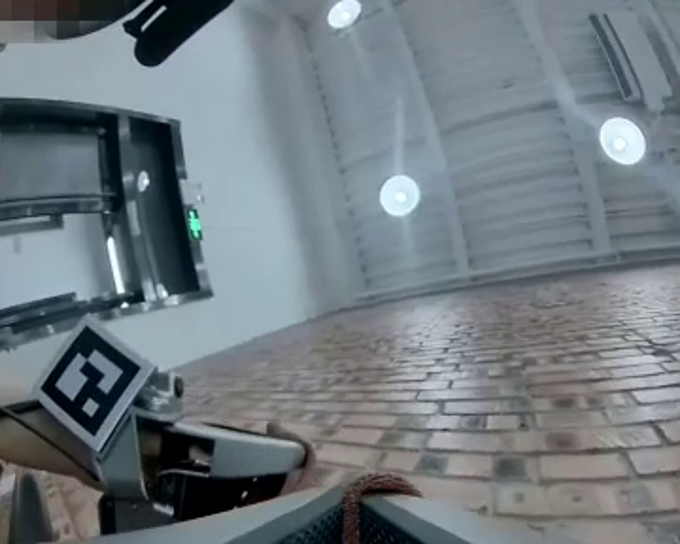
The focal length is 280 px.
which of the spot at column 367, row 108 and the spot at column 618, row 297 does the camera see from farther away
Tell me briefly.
The spot at column 367, row 108 is the more distant one.
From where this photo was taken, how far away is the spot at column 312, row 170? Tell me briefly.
The depth is 15.6 feet.
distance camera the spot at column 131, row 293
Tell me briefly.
About 7.4 feet.
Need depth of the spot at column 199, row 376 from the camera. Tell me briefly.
Somewhere near 4.8 feet.
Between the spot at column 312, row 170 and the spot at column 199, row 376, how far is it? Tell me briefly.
Around 13.1 feet.
